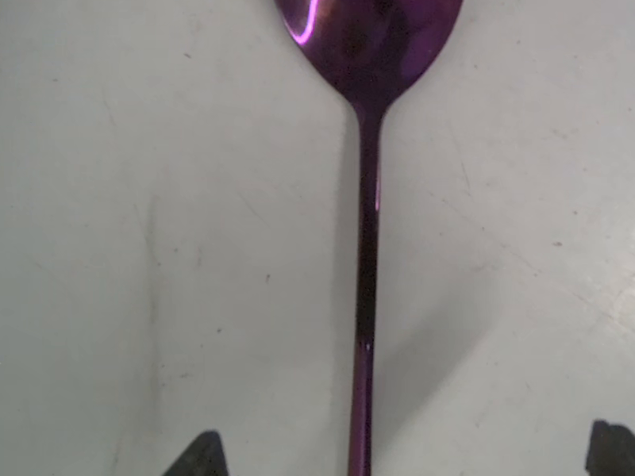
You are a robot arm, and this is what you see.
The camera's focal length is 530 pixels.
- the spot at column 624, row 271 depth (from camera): 11.5 cm
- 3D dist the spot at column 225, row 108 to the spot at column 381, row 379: 6.9 cm
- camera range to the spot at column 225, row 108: 11.6 cm
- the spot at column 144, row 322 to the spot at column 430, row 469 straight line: 7.6 cm
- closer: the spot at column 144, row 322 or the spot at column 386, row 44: the spot at column 386, row 44
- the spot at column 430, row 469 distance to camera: 13.8 cm
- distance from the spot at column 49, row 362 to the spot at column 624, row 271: 13.5 cm
